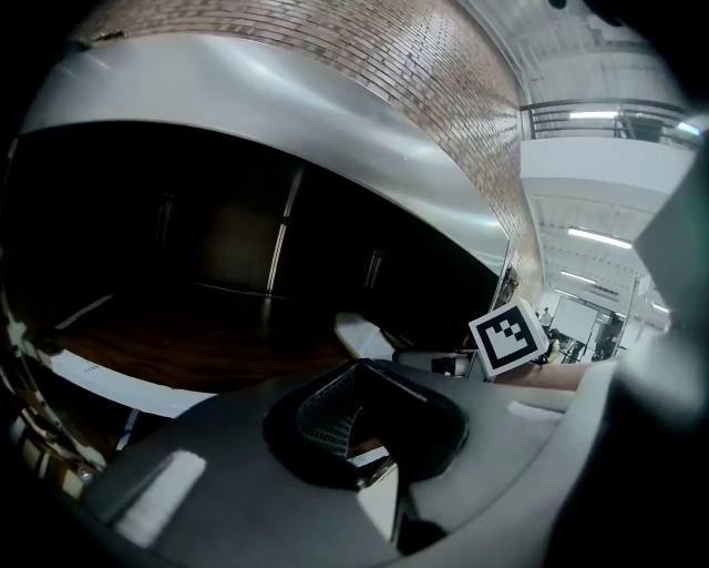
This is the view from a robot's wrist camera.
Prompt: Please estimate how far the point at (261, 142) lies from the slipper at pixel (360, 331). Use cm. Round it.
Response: Straight line: 34 cm.

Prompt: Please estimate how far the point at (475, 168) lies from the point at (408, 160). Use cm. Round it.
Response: Straight line: 137 cm.

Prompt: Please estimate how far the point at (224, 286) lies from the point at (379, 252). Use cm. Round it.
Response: Straight line: 55 cm.

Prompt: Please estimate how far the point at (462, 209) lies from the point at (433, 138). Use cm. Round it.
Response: Straight line: 95 cm.

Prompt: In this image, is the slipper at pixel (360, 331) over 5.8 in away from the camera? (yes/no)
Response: yes

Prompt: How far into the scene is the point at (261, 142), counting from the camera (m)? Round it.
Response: The depth is 0.07 m.

